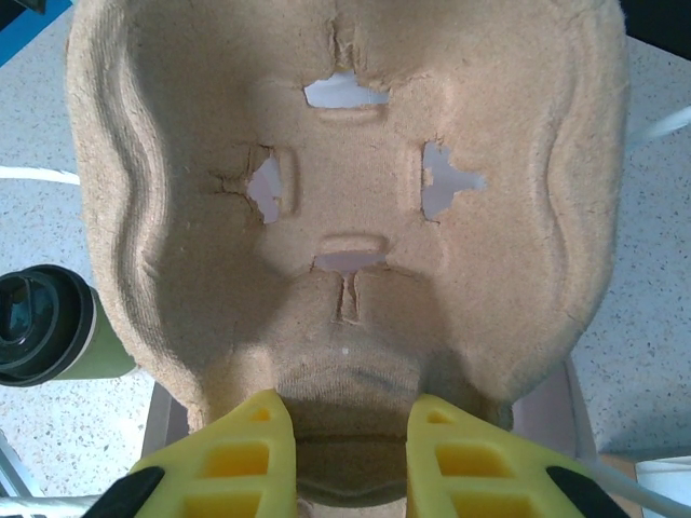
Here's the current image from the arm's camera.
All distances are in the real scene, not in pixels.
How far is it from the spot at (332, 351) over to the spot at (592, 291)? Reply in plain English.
Straight-line distance, the spot at (332, 351) to the spot at (592, 291): 0.053m.

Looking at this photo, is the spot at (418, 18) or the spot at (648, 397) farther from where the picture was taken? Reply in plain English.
Between the spot at (418, 18) and the spot at (648, 397), the one lying at greater depth is the spot at (648, 397).

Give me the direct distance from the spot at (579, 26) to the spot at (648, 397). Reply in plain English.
From the spot at (579, 26) to the spot at (648, 397) it is 0.348m.

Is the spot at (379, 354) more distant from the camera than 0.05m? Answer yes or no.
Yes

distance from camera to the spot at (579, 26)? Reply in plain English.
In this image, the depth of the spot at (579, 26) is roughly 0.075m.

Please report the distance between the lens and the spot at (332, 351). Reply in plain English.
From where the picture was taken, the spot at (332, 351) is about 0.088m away.

